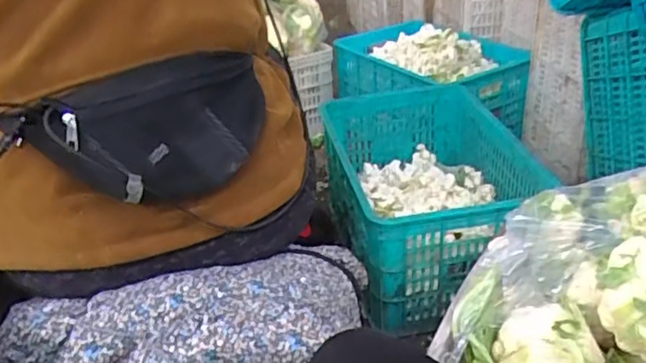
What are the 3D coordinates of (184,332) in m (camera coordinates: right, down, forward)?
(-0.148, 0.161, 0.649)

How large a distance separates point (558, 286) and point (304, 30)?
1407mm

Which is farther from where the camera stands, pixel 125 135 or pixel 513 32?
pixel 513 32

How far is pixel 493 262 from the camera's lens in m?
0.798

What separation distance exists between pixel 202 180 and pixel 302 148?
178 mm

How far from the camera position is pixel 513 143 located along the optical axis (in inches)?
48.45

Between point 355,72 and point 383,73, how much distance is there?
19.3 cm

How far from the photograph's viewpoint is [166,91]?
0.615m

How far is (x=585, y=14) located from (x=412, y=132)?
1.681 ft

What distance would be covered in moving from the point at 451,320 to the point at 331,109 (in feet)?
2.683

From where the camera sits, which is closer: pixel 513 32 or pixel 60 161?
pixel 60 161

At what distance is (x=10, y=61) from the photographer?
664 millimetres

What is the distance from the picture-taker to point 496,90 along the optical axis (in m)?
1.607

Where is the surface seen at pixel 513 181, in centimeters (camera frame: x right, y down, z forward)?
(37.6, 0.1, 119.9)

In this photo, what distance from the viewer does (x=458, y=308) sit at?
0.771 meters

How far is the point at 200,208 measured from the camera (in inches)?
27.18

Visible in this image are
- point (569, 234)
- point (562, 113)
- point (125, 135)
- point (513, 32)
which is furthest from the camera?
point (513, 32)

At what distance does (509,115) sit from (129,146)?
4.201ft

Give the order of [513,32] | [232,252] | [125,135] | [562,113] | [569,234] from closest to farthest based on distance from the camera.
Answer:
1. [125,135]
2. [232,252]
3. [569,234]
4. [562,113]
5. [513,32]

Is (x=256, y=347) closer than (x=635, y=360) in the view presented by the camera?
Yes

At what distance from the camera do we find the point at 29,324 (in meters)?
0.696

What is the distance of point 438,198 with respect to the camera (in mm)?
1233

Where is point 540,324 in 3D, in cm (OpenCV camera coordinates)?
(27.1, 17.8, 75.8)
